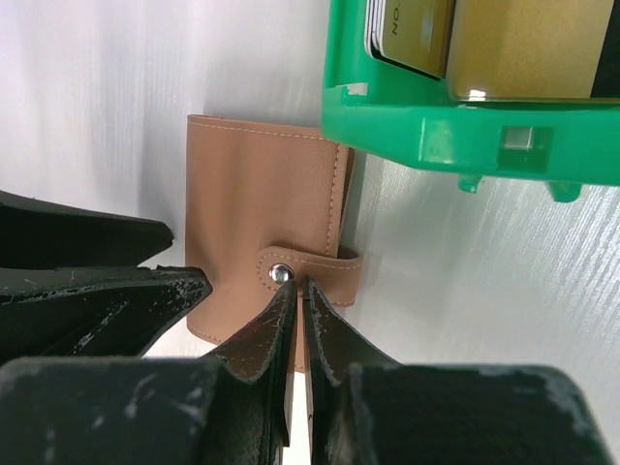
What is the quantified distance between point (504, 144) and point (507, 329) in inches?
4.08

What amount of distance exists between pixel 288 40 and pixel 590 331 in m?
0.153

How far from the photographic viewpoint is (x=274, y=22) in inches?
5.98

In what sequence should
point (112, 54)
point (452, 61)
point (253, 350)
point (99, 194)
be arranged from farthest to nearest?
point (99, 194), point (112, 54), point (452, 61), point (253, 350)

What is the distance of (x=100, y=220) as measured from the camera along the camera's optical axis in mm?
179

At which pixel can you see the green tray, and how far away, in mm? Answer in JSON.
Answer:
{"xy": [436, 136], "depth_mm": 62}

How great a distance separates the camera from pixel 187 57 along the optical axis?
0.175 metres

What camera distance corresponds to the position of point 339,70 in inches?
4.41

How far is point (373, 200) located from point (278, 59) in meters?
0.070

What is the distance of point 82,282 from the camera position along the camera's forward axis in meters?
0.131

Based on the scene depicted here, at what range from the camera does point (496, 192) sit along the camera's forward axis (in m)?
0.130

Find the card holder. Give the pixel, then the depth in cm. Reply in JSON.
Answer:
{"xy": [254, 208], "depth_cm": 15.6}

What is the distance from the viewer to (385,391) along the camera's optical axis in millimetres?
32

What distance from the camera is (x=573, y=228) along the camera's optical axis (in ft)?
0.399

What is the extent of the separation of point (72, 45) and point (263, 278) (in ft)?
0.572

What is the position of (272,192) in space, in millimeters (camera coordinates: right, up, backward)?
(-15, 17, -151)

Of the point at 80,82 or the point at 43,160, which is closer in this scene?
the point at 80,82

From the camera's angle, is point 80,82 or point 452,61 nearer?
point 452,61

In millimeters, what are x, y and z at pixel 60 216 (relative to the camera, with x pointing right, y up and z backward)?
(-112, 9, -168)

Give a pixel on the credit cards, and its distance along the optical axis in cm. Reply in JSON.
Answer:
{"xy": [523, 48], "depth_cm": 10.2}
